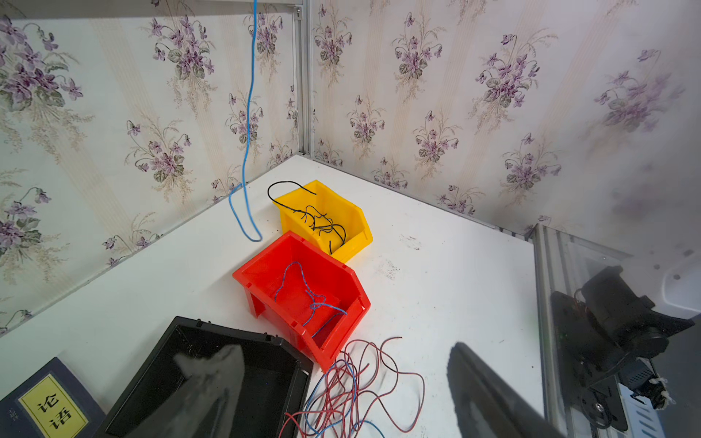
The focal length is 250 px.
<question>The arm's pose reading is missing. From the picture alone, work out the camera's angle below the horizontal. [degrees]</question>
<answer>40°</answer>
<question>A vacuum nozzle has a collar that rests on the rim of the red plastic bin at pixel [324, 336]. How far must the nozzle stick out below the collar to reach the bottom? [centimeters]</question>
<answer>7.5 centimetres</answer>
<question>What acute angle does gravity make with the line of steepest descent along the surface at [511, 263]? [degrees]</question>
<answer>90°</answer>
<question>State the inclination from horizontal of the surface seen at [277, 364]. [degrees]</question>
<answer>87°</answer>
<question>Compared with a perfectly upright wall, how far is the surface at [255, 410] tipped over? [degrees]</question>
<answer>90°</answer>
